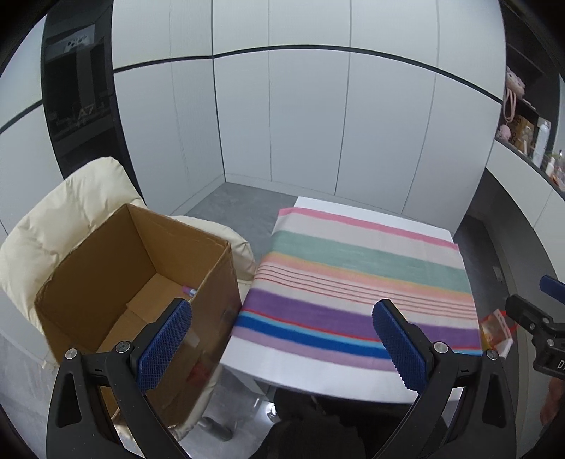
depth at the deep brown cardboard box at (141, 282): 45.2 cm
depth at point (289, 284): 44.8 cm
depth at point (247, 321): 38.2 cm
point (400, 130) camera depth: 94.5 cm
range delta point (357, 224) minus point (385, 271): 12.9 cm
